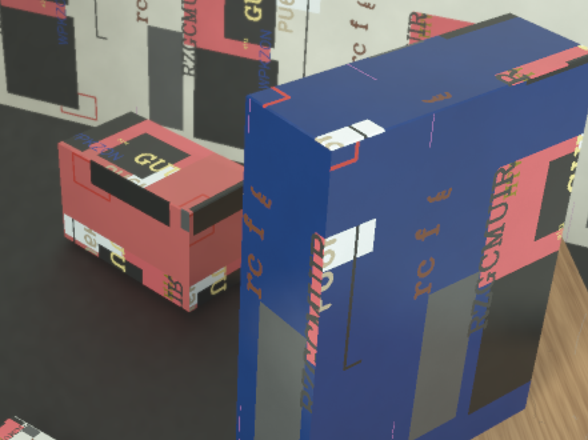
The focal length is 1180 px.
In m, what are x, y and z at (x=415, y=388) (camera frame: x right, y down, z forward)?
(0.061, 0.085, 0.595)

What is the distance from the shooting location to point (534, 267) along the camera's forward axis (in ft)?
2.013

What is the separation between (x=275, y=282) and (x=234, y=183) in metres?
0.207

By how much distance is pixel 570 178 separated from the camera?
0.595 meters

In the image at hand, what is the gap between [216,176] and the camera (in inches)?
29.13

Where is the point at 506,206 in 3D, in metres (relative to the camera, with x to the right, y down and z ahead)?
(0.102, -0.007, 0.570)

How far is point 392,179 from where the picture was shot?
0.505m

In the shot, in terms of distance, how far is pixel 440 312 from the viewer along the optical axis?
1.893 feet

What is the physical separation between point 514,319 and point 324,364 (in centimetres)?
13.7

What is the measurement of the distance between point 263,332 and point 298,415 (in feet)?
0.140

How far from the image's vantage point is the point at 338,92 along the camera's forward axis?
0.513m

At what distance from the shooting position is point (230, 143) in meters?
1.278

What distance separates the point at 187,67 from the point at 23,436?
2.264ft

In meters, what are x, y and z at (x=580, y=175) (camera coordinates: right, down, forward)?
(0.275, -0.043, 1.141)

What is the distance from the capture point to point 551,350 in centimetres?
73.0

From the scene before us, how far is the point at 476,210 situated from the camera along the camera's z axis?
0.556 m
